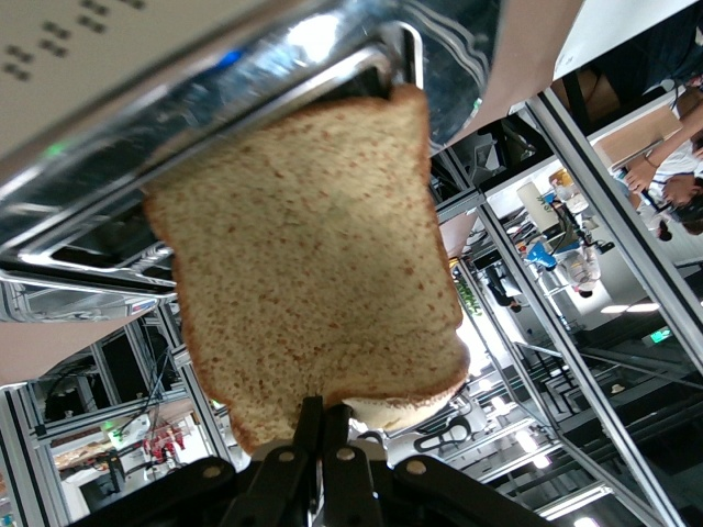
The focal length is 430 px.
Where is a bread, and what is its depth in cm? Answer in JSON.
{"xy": [299, 225], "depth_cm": 15.3}
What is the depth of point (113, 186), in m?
0.135
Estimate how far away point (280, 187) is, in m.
0.152
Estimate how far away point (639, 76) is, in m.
1.442
